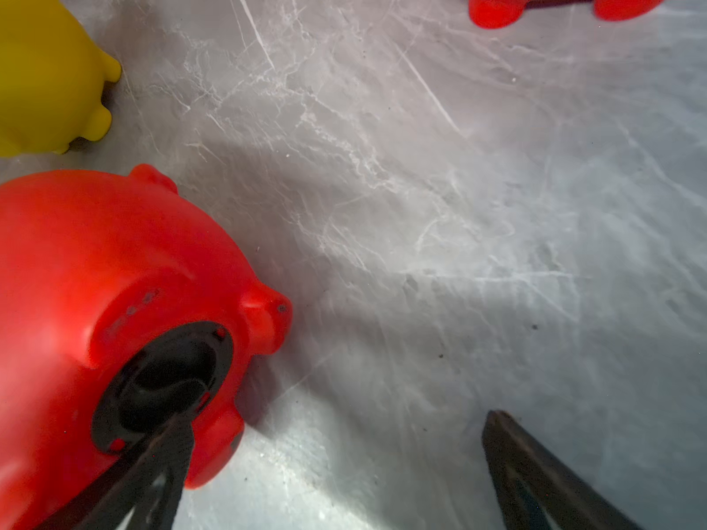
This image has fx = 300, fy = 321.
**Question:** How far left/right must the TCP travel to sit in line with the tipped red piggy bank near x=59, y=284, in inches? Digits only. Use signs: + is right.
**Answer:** -2.7

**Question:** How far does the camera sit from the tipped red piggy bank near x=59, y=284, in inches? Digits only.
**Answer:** 2.8

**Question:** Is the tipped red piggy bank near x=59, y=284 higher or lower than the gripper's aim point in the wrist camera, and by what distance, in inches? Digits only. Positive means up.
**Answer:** 2.0

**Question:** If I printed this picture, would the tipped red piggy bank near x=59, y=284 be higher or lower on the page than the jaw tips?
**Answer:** higher

